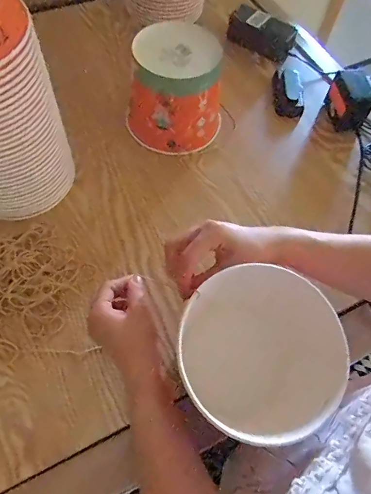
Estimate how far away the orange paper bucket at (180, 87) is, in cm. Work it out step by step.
Edges: (174, 20), (174, 155)
Actual size ~ 21.3 cm
Apparent size = 155 - 20 = 135 px
Focal length ~ 380 px
Distance from the camera = focal length * actual size / apparent size = 380 * 21.3 / 135 = 60.0 cm
